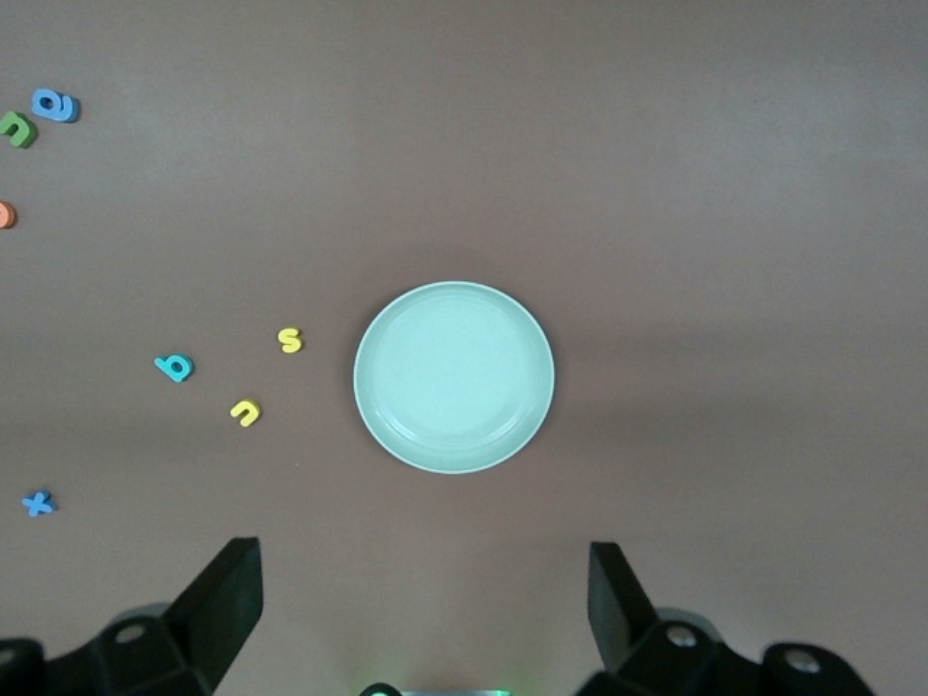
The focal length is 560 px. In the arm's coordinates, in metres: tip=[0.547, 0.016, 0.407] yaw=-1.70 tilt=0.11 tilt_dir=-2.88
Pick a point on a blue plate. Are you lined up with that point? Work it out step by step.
Blue plate: pixel (453, 363)
Going straight down, the gripper lands at: (435, 322)
Error right in the picture ≈ 0.017 m
Error up in the picture ≈ -0.042 m
Picture right, in the arm's axes = (cos(yaw), sin(yaw)) = (cos(-1.70), sin(-1.70)) = (-0.129, -0.992)
Picture up, in the arm's axes = (-sin(yaw), cos(yaw)) = (0.992, -0.129)
Move = error right * picture right + error up * picture up = 0.017 * (-0.129, -0.992) + (-0.042) * (0.992, -0.129) = (-0.044, -0.011) m
New position = tip + move = (0.547, 0.016) + (-0.044, -0.011) = (0.503, 0.005) m
Length of the move = sqrt((-0.044)^2 + (-0.011)^2) = 0.045 m
Lined up (within 0.02 m)? 0.045 >= 0.02, so no
